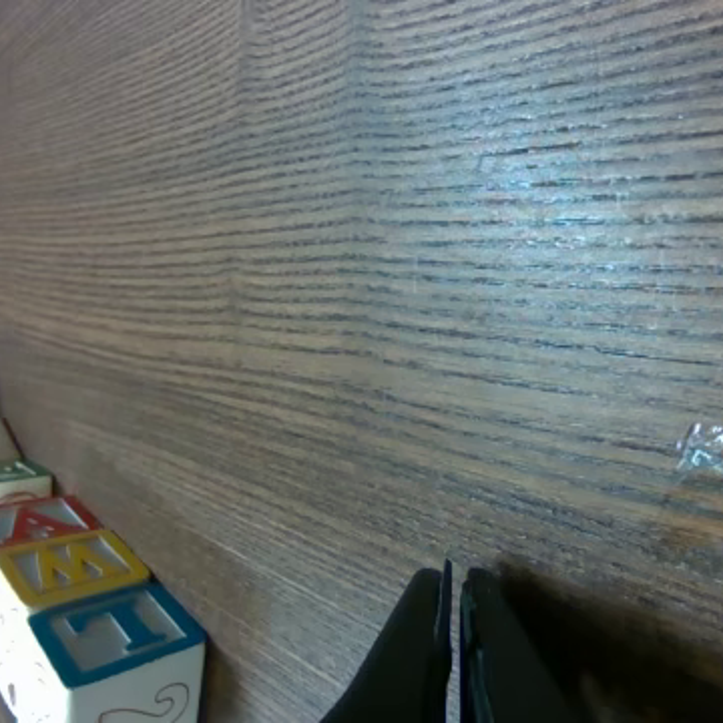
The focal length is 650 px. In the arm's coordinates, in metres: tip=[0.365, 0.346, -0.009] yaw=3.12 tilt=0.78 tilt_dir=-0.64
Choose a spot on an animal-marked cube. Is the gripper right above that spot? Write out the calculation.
Animal-marked cube: at (117, 665)
Where the gripper would land: (479, 589)
Gap right in the picture ≈ -0.082 m
Gap up in the picture ≈ -0.031 m
Picture right, in the arm's axes = (cos(yaw), sin(yaw)) = (cos(3.12), sin(3.12)) = (-1.000, 0.022)
Picture up, in the arm's axes = (-sin(yaw), cos(yaw)) = (-0.022, -1.000)
Move = gap right × picture right + gap up × picture up = -0.082 × (-1.000, 0.022) + (-0.031) × (-0.022, -1.000) = (0.083, 0.029) m
New position = tip + move = (0.365, 0.346) + (0.083, 0.029) = (0.448, 0.375) m
Length of the move = √(0.083² + 0.029²) = 0.088 m
Lined up (within 0.02 m)? 0.088 ≥ 0.02, so no
